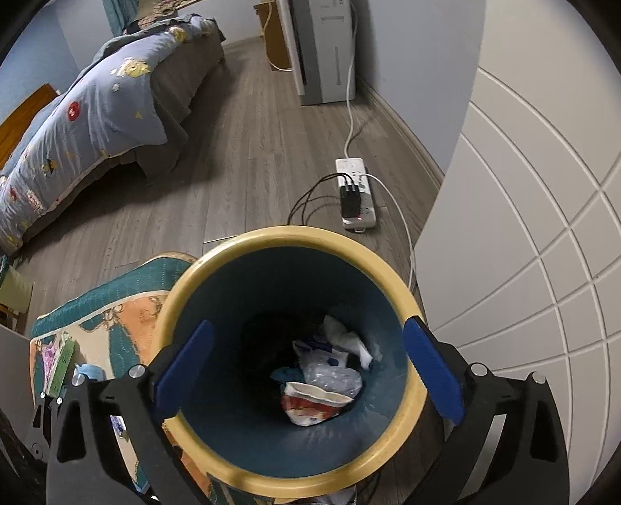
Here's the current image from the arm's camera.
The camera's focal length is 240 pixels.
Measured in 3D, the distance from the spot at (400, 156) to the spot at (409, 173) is 3.1 inches.
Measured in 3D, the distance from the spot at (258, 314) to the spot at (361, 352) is 6.4 inches.
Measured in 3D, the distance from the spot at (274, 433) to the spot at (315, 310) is 8.0 inches.
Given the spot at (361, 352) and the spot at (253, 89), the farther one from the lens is the spot at (253, 89).
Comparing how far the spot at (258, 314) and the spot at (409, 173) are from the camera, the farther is the spot at (409, 173).
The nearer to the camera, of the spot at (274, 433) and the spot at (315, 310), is the spot at (274, 433).
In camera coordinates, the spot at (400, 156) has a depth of 26.1 inches.
